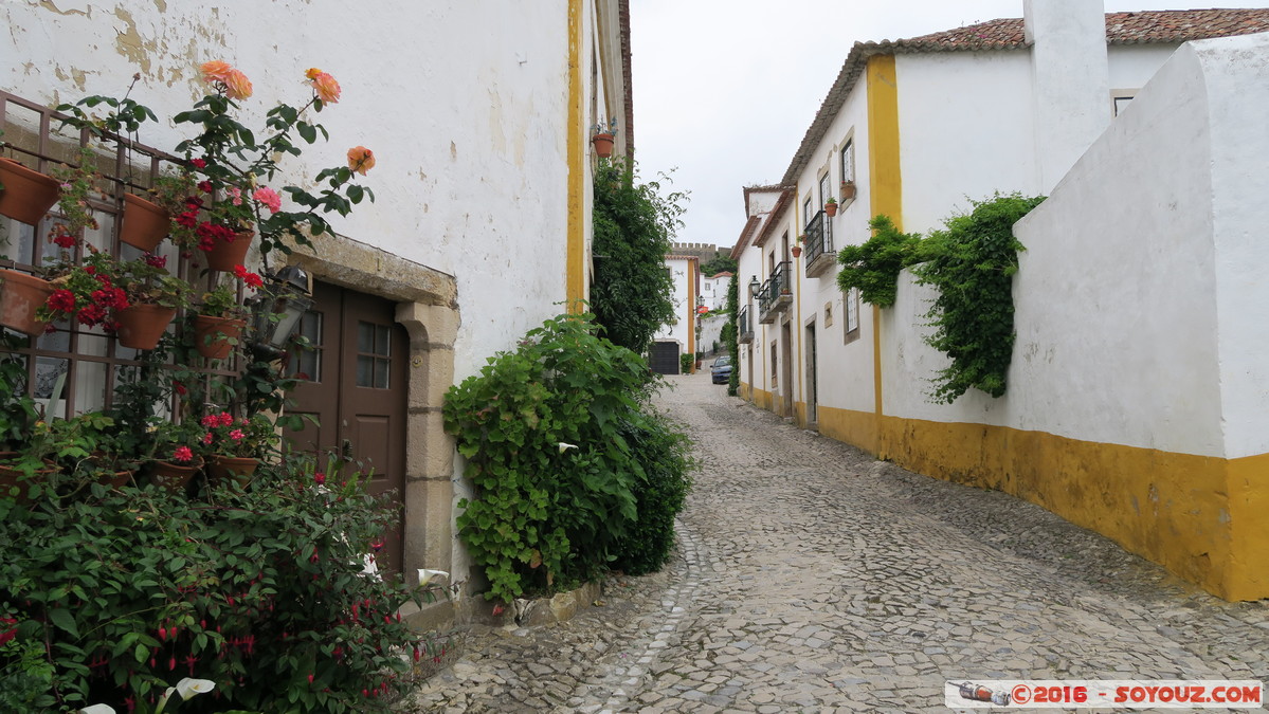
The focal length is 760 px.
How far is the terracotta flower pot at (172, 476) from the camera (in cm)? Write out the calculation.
Opposite edges: (148, 470), (201, 468)
Real size ~ 16.2 cm
Size in pixels = sqrt((201 - 148)**2 + (470 - 468)**2) = 53 px
Depth = focal length * real size / size in pixels = 760 * 16.2 / 53 = 232.3 cm
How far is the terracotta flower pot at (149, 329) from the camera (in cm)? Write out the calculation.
Opposite edges: (115, 316), (174, 316)
Real size ~ 17.9 cm
Size in pixels = 174 - 115 = 59 px
Depth = focal length * real size / size in pixels = 760 * 17.9 / 59 = 230.6 cm
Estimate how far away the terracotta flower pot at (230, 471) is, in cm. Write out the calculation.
Opposite edges: (209, 462), (253, 474)
Real size ~ 15.1 cm
Size in pixels = sqrt((253 - 209)**2 + (474 - 462)**2) = 46 px
Depth = focal length * real size / size in pixels = 760 * 15.1 / 46 = 249.5 cm
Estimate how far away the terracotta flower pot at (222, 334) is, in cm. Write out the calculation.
Opposite edges: (193, 325), (245, 325)
Real size ~ 17.1 cm
Size in pixels = 245 - 193 = 52 px
Depth = focal length * real size / size in pixels = 760 * 17.1 / 52 = 249.9 cm
